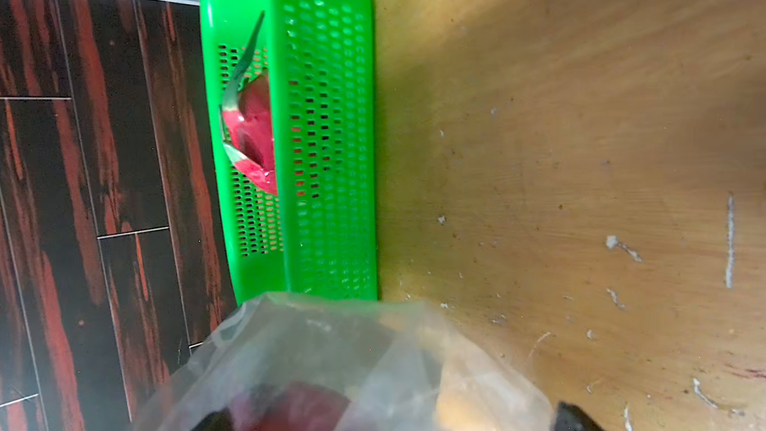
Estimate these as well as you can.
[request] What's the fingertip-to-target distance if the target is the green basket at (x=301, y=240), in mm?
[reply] 196 mm
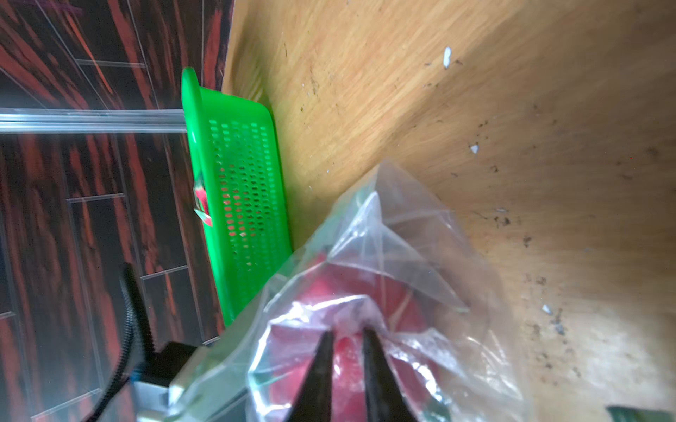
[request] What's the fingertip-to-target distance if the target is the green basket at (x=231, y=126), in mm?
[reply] 272 mm
